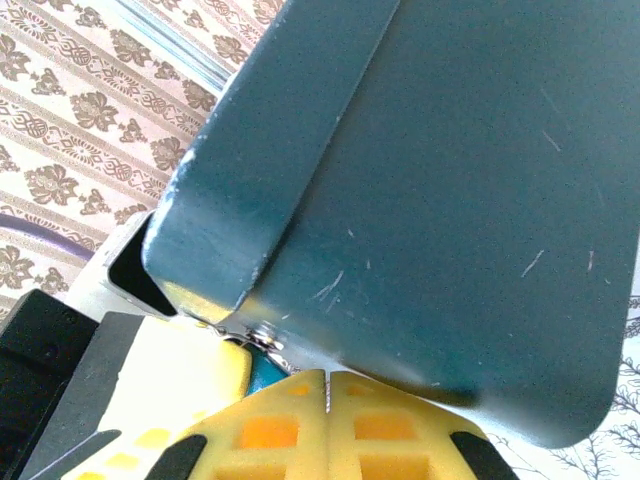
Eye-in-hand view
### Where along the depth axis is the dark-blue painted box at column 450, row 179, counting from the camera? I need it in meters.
0.067 m

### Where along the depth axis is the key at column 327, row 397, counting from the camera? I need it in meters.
0.076 m

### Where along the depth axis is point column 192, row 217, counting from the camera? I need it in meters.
0.053 m

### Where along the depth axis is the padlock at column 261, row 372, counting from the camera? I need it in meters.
0.114 m

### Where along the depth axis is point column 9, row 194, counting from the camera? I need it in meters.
0.578 m

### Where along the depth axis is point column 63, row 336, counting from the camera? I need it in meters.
0.146 m

